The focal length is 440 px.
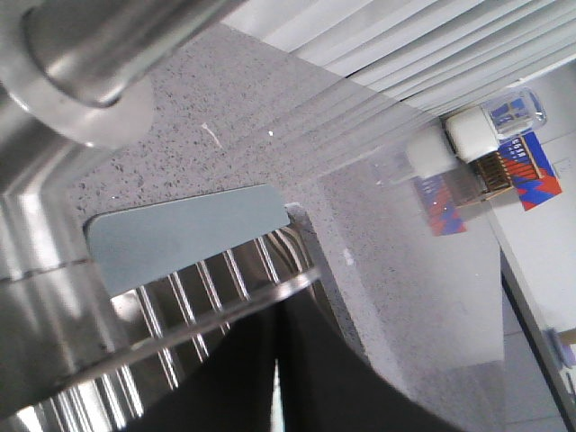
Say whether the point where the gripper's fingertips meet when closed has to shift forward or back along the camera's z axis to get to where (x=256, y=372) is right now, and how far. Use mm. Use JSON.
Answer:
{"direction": "back", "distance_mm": 47}

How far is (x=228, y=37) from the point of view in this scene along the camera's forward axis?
0.409 metres

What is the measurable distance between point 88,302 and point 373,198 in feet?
1.712

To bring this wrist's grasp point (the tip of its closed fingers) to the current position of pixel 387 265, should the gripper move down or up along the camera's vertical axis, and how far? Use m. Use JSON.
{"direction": "down", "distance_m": 0.053}

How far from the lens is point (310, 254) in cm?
40.5

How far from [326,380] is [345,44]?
52.9 cm

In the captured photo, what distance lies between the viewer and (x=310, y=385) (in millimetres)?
70

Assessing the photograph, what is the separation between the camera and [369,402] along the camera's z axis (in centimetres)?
6.4

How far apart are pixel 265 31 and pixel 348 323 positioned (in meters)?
0.295

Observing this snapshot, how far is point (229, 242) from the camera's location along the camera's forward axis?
27.4cm

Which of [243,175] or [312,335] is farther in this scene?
[243,175]

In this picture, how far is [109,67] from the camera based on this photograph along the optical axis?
86 millimetres

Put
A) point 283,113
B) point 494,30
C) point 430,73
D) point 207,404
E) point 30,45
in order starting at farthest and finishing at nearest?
point 430,73 > point 494,30 > point 283,113 > point 30,45 > point 207,404

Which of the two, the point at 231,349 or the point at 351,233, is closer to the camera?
the point at 231,349

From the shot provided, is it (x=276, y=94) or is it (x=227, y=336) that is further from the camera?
(x=276, y=94)

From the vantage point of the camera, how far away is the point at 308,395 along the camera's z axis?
0.218ft

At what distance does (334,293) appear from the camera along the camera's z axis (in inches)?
15.68

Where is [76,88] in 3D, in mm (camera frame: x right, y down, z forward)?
(-40, -22, 89)

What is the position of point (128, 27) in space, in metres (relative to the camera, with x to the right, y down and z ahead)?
(-0.027, -0.030, 0.080)

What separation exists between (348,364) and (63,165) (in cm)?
7.2

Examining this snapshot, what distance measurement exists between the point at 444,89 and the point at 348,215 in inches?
31.72

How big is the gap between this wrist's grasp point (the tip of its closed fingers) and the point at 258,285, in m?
0.179

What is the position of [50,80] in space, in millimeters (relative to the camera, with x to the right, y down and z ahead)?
(-43, -22, 86)

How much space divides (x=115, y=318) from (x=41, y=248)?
2.4cm

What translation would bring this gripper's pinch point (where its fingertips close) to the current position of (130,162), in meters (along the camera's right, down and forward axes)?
(-0.077, -0.048, 0.112)

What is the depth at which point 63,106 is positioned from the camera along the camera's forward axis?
3.46 inches

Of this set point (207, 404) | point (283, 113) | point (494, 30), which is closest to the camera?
point (207, 404)
